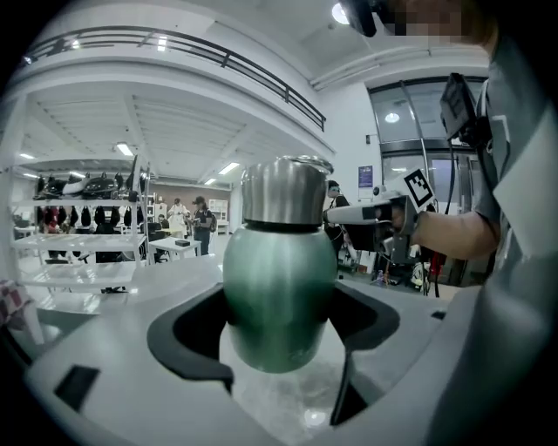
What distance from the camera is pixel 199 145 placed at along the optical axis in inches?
102.98

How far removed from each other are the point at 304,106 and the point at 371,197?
2.447 meters

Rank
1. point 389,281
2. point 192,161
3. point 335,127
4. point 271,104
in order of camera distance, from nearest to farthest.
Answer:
point 271,104 → point 389,281 → point 335,127 → point 192,161

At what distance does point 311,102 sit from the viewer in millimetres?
2702

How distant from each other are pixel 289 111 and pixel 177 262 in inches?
93.96

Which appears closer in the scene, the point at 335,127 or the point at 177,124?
the point at 177,124

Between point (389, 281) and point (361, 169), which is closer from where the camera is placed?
point (389, 281)

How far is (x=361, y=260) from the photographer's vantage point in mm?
2467

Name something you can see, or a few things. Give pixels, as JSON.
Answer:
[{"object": "lid", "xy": [285, 192]}]

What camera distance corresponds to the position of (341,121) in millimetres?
2627

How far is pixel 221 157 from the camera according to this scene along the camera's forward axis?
9.632 ft

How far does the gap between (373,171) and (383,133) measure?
109.6 cm

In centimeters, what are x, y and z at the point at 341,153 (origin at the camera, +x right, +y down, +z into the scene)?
(149.5, -158.7, 272.6)

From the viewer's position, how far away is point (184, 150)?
271.5cm

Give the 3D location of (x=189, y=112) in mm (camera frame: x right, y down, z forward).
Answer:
(-1400, -1724, 1497)

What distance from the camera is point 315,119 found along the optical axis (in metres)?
2.657

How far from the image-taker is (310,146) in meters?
2.263

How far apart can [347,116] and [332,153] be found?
1.082 meters
